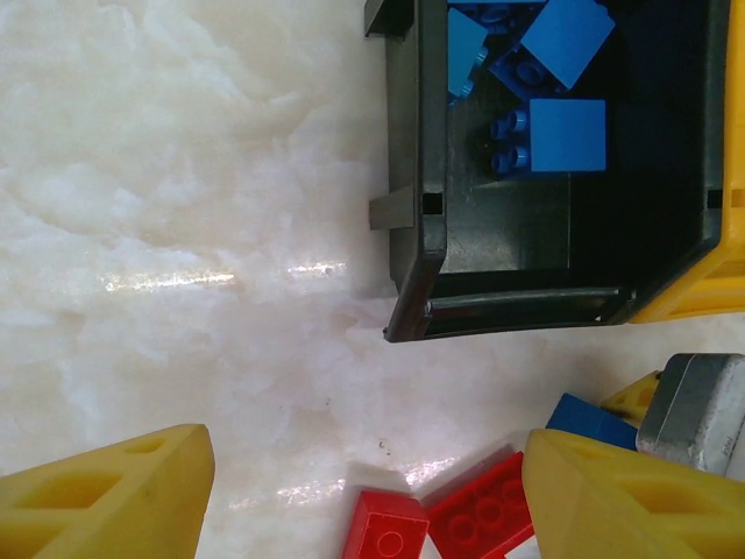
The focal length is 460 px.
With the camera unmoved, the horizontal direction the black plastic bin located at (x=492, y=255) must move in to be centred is left.
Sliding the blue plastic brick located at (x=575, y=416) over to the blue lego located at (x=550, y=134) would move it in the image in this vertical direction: up.
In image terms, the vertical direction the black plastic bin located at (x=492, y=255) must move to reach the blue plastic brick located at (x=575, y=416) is down.
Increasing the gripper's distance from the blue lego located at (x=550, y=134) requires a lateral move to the left.
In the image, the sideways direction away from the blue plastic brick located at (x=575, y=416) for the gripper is left.
